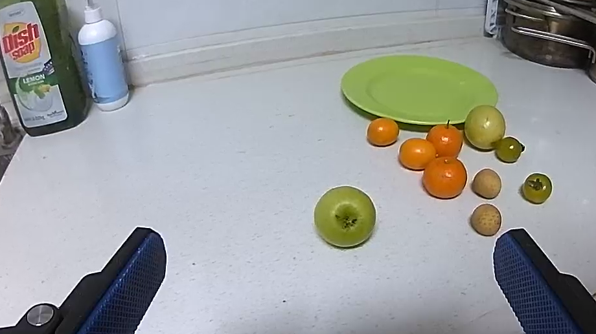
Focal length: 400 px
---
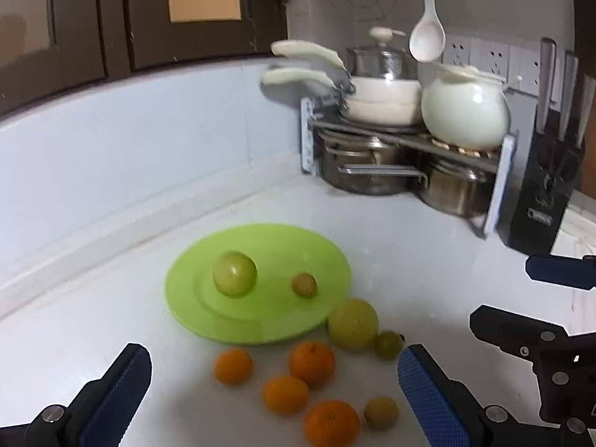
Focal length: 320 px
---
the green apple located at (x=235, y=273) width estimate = 5.0 centimeters.
